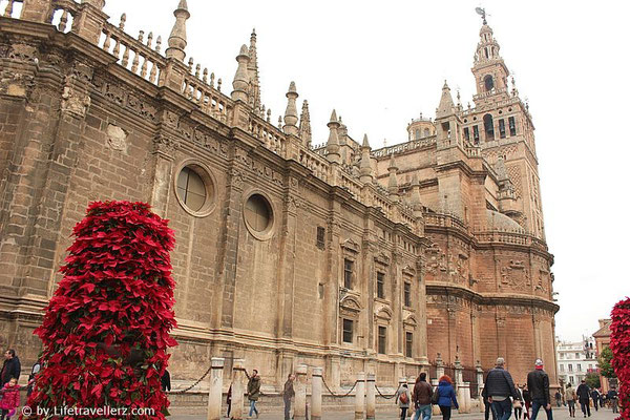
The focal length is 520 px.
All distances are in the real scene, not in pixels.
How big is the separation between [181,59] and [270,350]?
9654 mm

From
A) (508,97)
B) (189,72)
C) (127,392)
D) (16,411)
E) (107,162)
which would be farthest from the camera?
(508,97)

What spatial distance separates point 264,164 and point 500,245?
26.7m

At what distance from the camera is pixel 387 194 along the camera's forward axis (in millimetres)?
27516

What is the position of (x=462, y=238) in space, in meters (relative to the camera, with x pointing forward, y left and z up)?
(37.25, -10.48, -2.05)

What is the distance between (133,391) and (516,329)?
37309mm

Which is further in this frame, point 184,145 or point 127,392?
point 184,145

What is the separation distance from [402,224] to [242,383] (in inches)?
612

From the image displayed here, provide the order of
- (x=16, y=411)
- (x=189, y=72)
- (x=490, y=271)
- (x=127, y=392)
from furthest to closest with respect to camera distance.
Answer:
1. (x=490, y=271)
2. (x=189, y=72)
3. (x=16, y=411)
4. (x=127, y=392)

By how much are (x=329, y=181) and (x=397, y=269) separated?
21.3 feet

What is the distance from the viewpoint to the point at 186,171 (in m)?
16.1

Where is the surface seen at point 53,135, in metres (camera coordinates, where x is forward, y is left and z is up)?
(12.33, 6.16, 1.74)

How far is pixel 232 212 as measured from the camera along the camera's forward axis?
16.8 metres

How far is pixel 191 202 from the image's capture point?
16078 millimetres

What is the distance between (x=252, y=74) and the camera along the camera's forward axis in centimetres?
2880

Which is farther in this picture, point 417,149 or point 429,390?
point 417,149

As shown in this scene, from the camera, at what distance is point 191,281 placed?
15203 mm

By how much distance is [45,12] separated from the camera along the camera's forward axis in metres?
12.8

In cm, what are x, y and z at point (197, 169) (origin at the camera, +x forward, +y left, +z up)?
(1620, 362, 125)

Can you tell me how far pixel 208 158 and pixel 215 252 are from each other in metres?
2.96

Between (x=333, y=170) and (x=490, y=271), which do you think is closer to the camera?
(x=333, y=170)

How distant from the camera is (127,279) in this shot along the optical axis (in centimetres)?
598

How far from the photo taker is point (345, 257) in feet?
72.2
